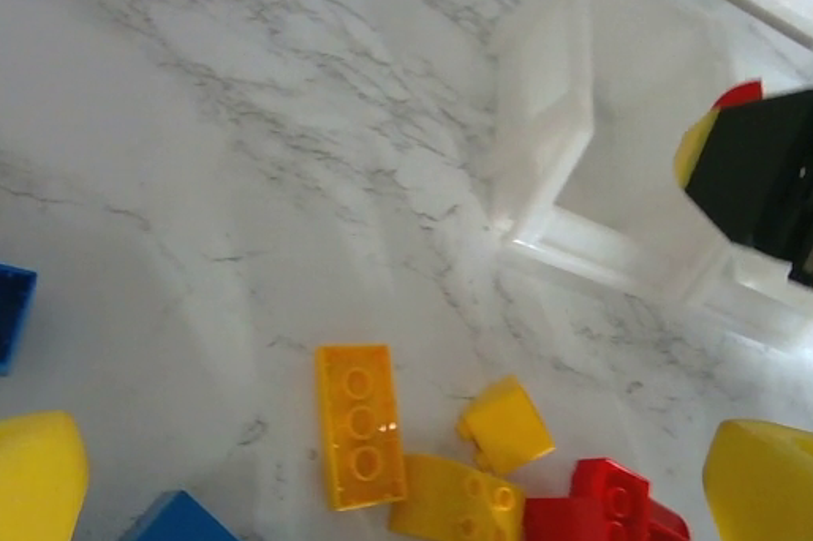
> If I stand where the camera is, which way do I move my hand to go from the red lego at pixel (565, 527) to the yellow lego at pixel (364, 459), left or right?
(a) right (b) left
(b)
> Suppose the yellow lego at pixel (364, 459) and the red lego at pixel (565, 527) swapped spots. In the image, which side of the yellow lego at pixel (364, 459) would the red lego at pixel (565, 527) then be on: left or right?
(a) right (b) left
(b)
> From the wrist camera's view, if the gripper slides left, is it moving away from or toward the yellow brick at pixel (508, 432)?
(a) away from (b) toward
(a)
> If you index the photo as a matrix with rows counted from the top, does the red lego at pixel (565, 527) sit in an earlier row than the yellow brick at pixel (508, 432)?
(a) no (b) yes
(a)
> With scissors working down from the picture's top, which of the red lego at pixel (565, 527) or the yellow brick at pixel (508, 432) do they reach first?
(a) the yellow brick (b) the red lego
(a)
